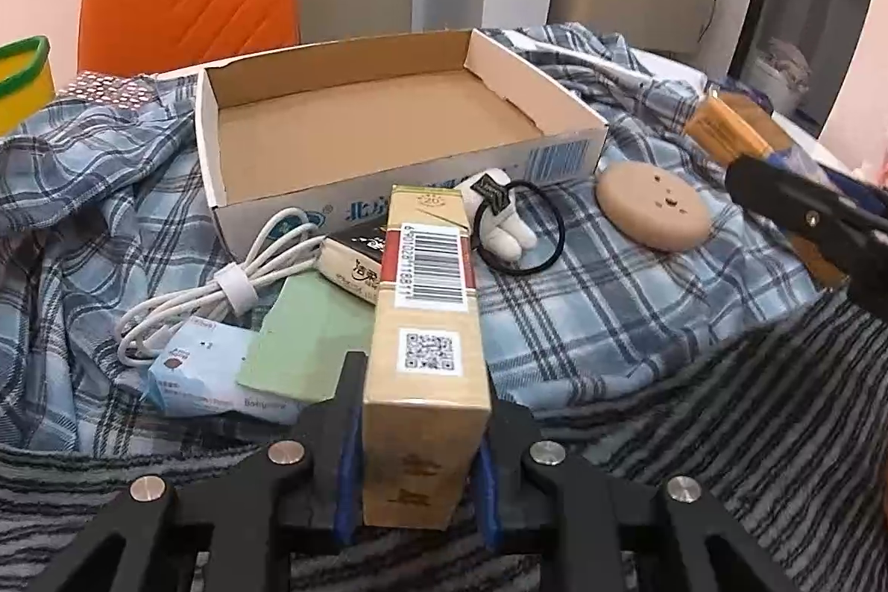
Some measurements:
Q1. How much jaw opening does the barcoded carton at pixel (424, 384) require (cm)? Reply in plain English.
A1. I'd estimate 2.1 centimeters.

